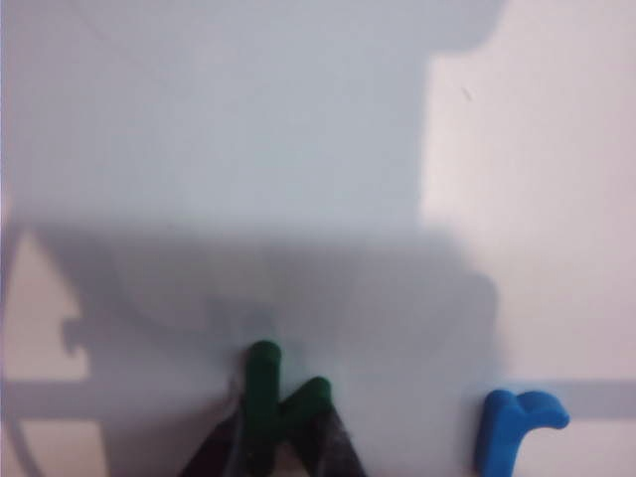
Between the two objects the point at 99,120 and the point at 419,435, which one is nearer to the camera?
the point at 99,120

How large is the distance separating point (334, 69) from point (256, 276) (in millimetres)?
43

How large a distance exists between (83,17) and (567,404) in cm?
12.5

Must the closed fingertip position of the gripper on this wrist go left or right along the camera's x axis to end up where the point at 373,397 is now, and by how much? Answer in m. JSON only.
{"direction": "right", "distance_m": 0.020}

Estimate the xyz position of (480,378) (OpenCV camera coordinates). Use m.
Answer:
(0.035, 0.031, 0.100)

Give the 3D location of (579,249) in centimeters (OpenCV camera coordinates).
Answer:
(5.2, 0.3, 9.2)

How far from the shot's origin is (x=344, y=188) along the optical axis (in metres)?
0.087

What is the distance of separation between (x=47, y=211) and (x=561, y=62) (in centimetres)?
9.9

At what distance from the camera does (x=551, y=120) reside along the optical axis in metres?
0.084

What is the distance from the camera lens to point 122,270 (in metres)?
0.091

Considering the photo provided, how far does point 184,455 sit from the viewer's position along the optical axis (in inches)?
4.10

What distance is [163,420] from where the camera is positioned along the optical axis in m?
0.101

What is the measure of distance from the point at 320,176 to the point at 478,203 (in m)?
0.031

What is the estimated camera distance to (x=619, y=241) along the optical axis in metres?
0.092

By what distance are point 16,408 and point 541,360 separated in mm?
116

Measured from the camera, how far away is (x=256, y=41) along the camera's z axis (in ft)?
0.260

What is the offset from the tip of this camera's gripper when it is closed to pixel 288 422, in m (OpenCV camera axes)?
(0.002, 0.001, -0.002)

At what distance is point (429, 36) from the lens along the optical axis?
80 mm

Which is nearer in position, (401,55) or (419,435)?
(401,55)

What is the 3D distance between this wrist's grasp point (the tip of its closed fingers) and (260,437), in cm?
0.6

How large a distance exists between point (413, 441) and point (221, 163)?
76mm

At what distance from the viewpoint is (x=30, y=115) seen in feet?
0.269

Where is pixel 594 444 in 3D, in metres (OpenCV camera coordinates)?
(0.064, 0.049, 0.106)

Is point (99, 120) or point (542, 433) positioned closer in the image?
point (99, 120)
